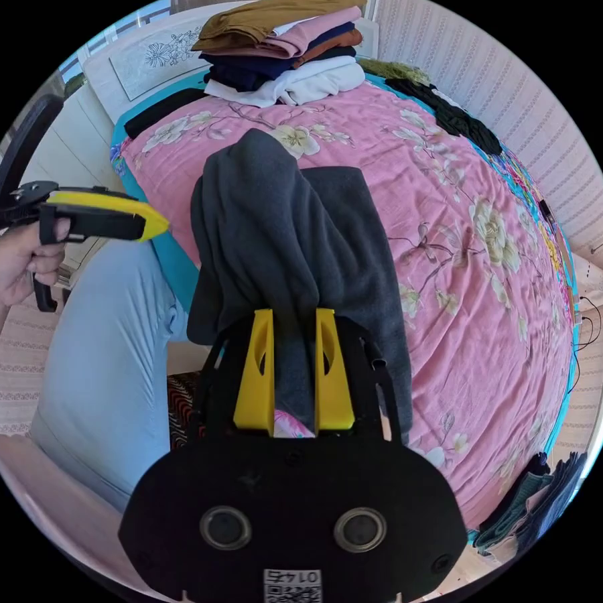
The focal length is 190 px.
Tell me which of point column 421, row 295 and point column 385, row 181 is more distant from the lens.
Point column 385, row 181

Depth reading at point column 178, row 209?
18.0 cm

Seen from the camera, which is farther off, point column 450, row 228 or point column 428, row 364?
Point column 450, row 228

